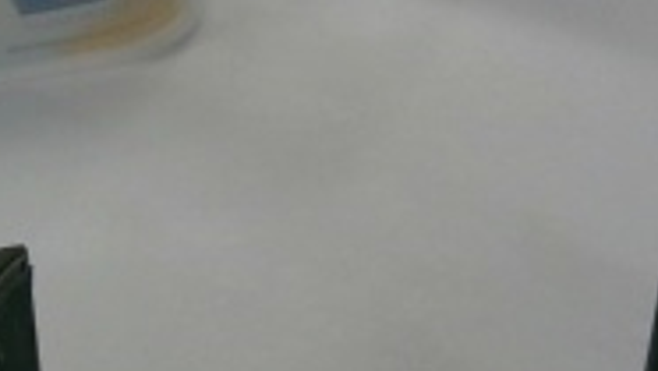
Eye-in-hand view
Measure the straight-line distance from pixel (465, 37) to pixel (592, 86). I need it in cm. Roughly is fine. 3 cm.
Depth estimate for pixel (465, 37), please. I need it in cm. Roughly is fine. 21 cm.
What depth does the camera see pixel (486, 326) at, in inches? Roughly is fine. 7 in.
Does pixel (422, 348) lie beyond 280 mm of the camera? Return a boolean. False
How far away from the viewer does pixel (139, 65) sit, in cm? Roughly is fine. 20 cm.
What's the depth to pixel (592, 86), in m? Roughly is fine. 0.20 m.
